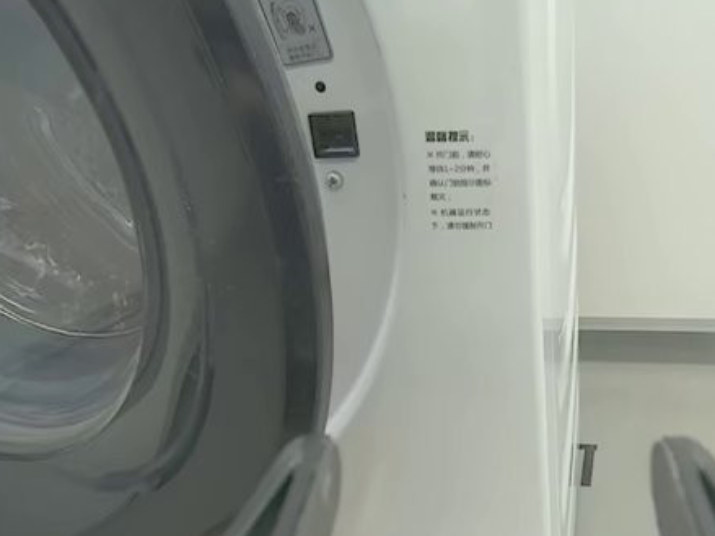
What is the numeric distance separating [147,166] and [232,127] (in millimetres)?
50

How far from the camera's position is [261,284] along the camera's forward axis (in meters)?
0.289

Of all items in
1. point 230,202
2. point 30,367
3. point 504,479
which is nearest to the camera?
point 230,202

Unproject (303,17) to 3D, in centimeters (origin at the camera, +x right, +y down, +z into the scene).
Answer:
(-2.1, -10.3, 35.8)

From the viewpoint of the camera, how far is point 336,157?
0.378m

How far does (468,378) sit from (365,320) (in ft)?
0.196

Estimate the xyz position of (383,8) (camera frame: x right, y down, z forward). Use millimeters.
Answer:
(11, -100, 332)

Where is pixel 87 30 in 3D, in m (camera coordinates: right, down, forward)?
(-0.086, -0.075, 0.284)

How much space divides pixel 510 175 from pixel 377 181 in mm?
65

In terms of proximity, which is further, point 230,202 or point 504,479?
point 504,479

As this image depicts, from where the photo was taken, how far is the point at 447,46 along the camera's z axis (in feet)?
1.086

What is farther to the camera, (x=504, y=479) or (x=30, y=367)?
(x=30, y=367)

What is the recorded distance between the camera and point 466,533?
42.7cm

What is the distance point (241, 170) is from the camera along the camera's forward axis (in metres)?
0.271

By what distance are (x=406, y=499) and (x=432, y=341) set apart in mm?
101

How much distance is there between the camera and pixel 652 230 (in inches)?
36.89

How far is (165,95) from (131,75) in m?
0.015

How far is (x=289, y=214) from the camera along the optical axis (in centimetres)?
27.2

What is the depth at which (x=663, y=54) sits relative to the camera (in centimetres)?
85.6

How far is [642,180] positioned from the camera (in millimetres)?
916

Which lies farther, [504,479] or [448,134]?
[504,479]

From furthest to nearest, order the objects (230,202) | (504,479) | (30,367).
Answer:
1. (30,367)
2. (504,479)
3. (230,202)

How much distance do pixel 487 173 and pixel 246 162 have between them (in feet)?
0.390
